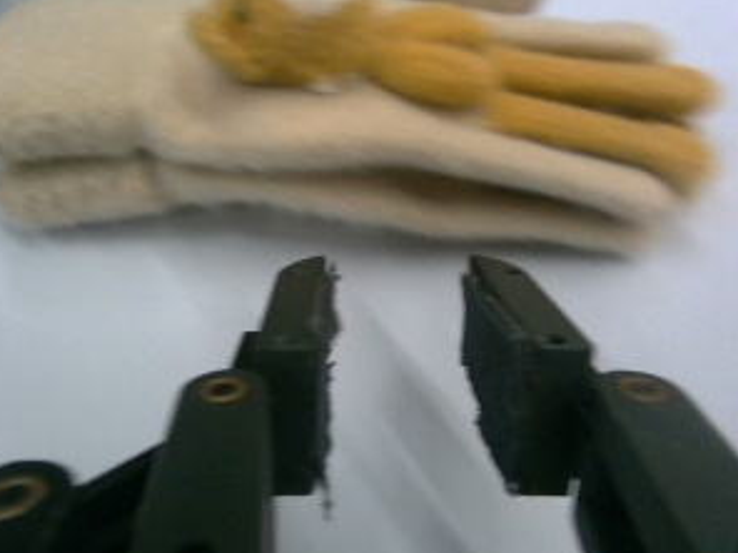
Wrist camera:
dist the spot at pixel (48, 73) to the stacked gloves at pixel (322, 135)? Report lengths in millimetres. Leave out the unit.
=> 76
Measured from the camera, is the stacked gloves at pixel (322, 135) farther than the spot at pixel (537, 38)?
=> No
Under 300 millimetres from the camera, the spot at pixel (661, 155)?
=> Yes
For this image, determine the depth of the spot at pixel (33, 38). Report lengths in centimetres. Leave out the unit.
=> 14.7
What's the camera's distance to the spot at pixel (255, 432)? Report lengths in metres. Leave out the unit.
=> 0.062
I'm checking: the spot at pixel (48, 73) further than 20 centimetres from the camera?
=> No
